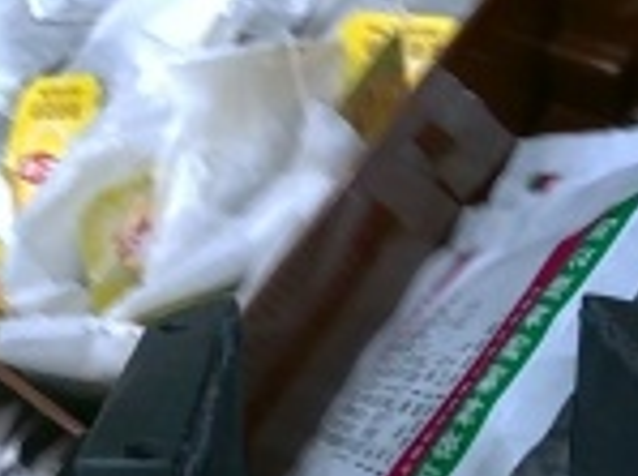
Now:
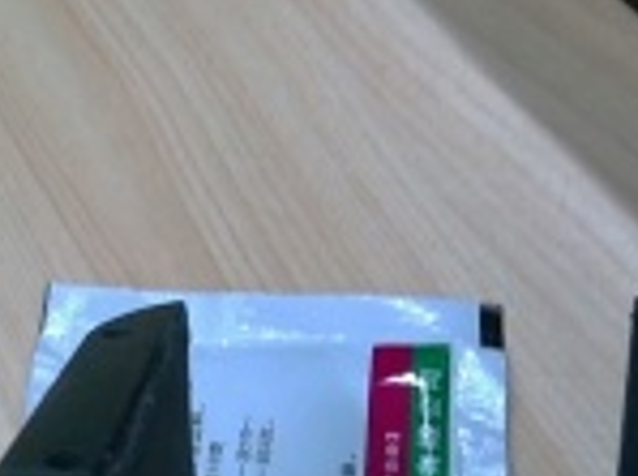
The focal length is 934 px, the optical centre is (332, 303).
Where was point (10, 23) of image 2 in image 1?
out of view
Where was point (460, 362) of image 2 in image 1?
moved
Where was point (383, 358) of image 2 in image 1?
moved
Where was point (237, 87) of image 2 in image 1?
out of view
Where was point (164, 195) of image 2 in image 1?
out of view
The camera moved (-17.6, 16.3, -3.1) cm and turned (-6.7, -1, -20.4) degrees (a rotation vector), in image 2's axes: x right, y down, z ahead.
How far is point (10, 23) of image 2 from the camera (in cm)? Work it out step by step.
Same point in image 1: out of view, so can't triangulate
Depth by eye ≈ 20.8 cm
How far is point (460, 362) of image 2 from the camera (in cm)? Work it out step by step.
Same point in image 1: it moved, so can't triangulate
Depth by eye ≈ 16.1 cm
